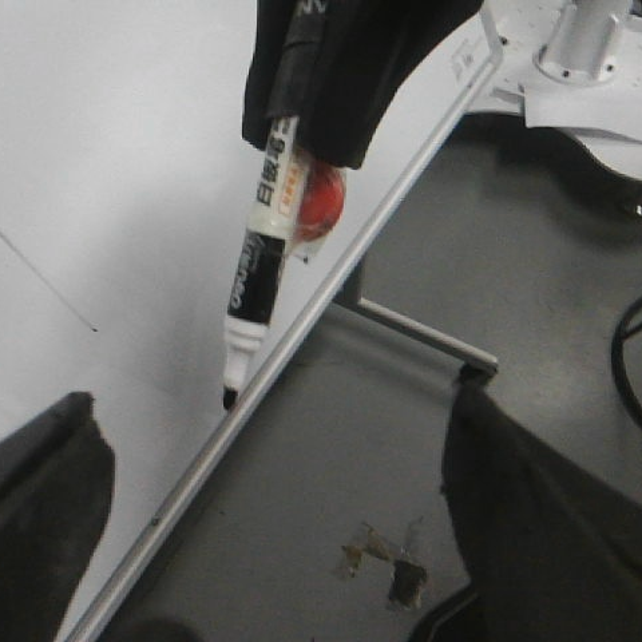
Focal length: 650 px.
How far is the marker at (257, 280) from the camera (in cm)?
19.7
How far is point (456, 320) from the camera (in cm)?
145.6
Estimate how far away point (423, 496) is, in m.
1.208
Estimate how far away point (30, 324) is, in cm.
35.0
